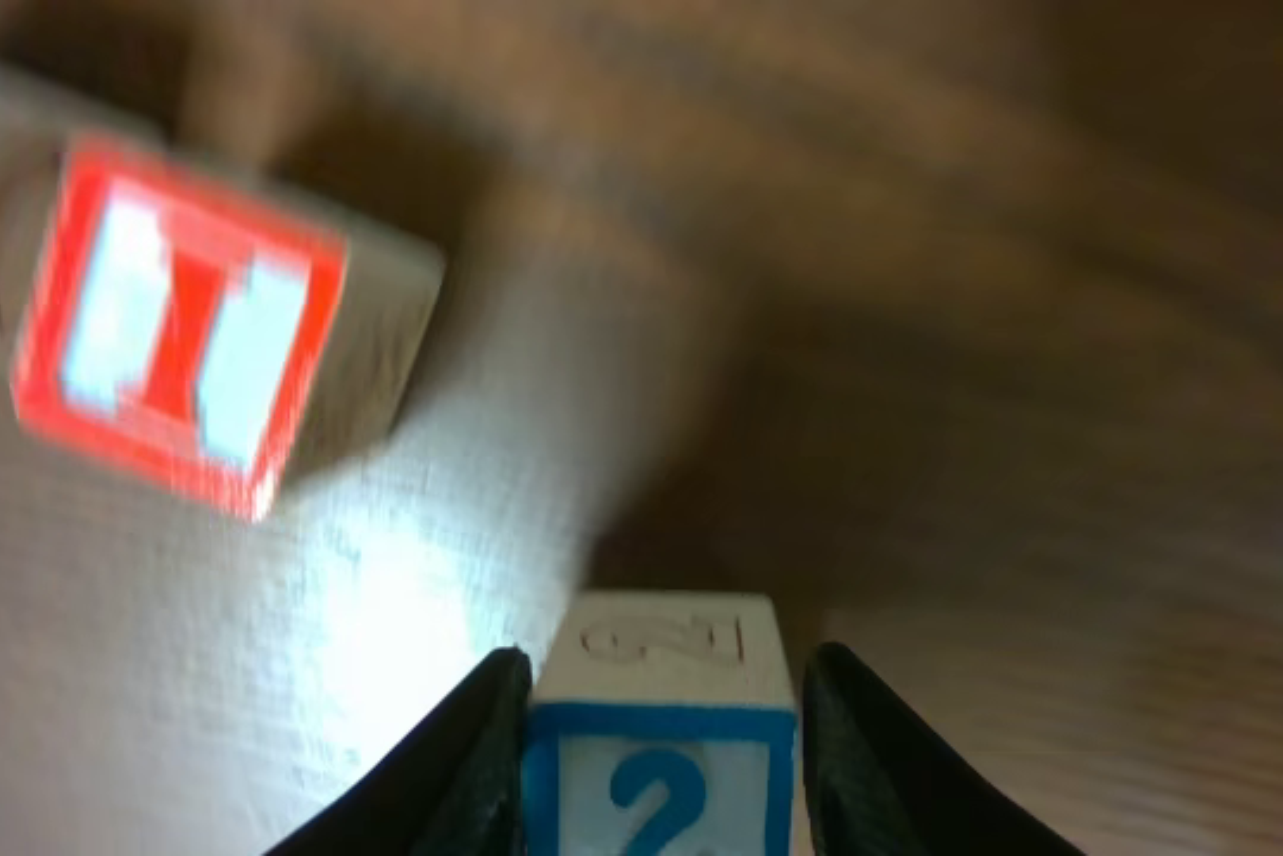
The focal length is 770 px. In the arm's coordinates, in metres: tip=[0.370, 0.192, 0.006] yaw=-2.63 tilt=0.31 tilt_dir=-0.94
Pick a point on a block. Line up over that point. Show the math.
Block: pixel (661, 714)
Spot straight below the gripper: (656, 708)
Gap right in the picture: about 0.001 m
Gap up in the picture: about 0.006 m
Picture right, in the arm's axes = (cos(yaw), sin(yaw)) = (cos(-2.63), sin(-2.63)) = (-0.872, -0.490)
Picture up, in the arm's axes = (-sin(yaw), cos(yaw)) = (0.490, -0.872)
Move = gap right * picture right + gap up * picture up = 0.001 * (-0.872, -0.490) + 0.006 * (0.490, -0.872) = (0.002, -0.006) m
Goal = tip + move = (0.370, 0.192) + (0.002, -0.006) = (0.372, 0.186) m
Length of the move = sqrt(0.002^2 + (-0.006)^2) = 0.006 m
Lined up before moving (within 0.02 m)? 0.006 < 0.02, so yes
